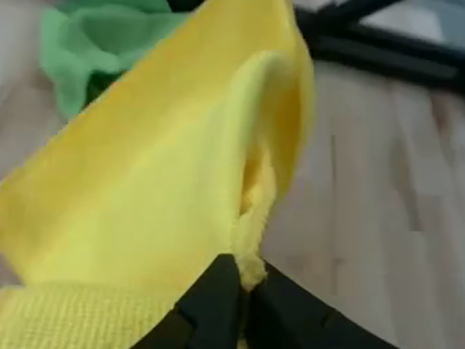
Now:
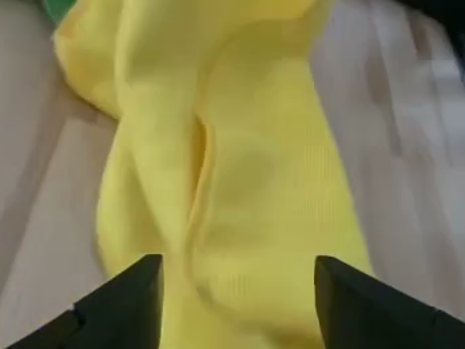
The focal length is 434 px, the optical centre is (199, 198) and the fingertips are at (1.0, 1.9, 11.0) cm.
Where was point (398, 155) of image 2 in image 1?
[418, 230]
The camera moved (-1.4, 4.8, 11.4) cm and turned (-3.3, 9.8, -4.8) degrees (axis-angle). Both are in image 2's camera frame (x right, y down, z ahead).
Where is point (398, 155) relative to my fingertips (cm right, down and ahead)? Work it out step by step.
Same point in image 1: (418, 230)
Lens distortion: small
With the camera's turn undone = (418, 230) rotated by (3.3, -9.8, 4.8) degrees = (329, 218)
Shift in x = 329 - 398 = -69 px
Pixels from centre = 329 - 199 = 130 px
Depth = (focal length * move right - pixels from centre * move ahead) / shift = (434 * (-1.4) - 130 * 11.4) / (-69) = (-607.6 - 1482) / (-69) = -2089.6 / (-69) = 30.3 cm
Right of the camera = (x - centre x) * depth / focal length = (398 - 199) * 30.3 / 434 = 13.9 cm
Down from the camera = (y - centre y) * depth / focal length = (155 - 198) * 30.3 / 434 = -3.0 cm
From the fingertips = (right, down, depth) - fingertips = (13.9, -3.0, 30.3) - (1.0, 1.9, 11.0) = (12.9, -4.9, 19.3) cm
Would the fingertips close on that exact spot? no
